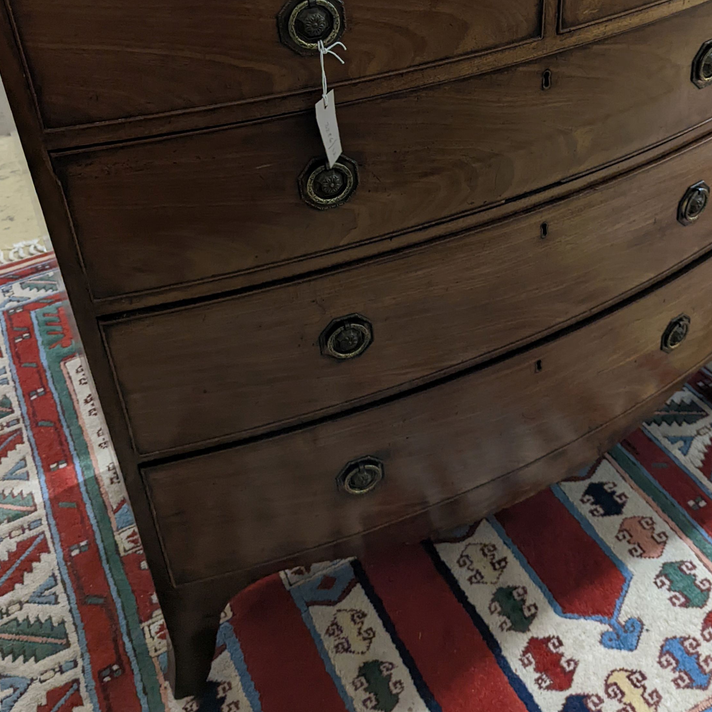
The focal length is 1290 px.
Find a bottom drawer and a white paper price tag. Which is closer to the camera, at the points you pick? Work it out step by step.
Bottom drawer: pixel (448, 431), depth ≈ 187.2 cm
White paper price tag: pixel (328, 108), depth ≈ 152.2 cm
Compare the depths: 152.2 < 187.2
Answer: white paper price tag
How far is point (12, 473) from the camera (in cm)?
231.0
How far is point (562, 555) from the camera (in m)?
2.128
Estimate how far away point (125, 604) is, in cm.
207.4
